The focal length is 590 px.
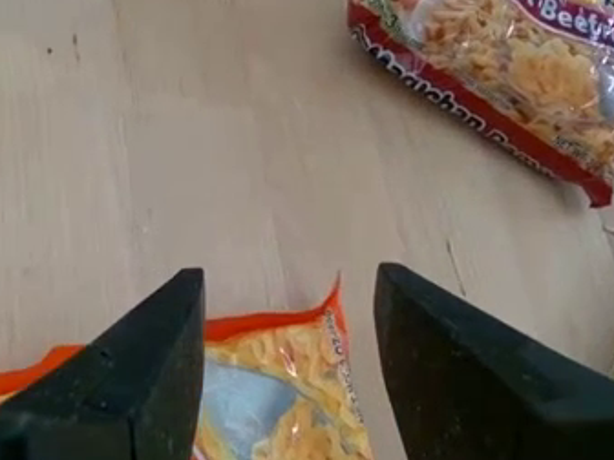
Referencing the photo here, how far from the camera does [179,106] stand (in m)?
0.202

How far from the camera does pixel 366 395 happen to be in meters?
0.197

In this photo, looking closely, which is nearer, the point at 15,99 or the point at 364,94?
the point at 15,99

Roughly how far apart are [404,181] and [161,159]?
0.300 ft

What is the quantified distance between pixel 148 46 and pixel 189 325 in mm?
151

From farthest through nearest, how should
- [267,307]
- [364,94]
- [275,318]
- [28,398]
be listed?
[364,94] > [267,307] > [275,318] > [28,398]

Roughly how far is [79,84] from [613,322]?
0.217 meters

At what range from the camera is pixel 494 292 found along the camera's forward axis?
22.8cm

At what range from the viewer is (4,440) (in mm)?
33

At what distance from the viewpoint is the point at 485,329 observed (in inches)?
3.25

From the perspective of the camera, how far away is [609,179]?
0.239 metres

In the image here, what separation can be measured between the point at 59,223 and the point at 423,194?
13.1 centimetres

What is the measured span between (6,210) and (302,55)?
123 millimetres

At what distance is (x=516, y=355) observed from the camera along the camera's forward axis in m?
0.075

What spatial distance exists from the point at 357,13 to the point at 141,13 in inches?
3.09

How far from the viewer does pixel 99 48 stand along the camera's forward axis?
0.197 m

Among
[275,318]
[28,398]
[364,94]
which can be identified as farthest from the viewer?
[364,94]

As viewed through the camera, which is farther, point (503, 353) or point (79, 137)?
point (79, 137)

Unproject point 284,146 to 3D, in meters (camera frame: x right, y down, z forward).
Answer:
(-0.009, -0.030, 0.213)

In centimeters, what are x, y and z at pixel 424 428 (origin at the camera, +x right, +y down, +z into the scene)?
(1.6, 2.8, 8.8)

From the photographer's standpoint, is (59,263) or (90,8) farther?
(90,8)

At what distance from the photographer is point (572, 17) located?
24.0 centimetres

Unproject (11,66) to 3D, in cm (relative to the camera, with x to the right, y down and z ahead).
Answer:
(-9.8, -5.4, 18.3)
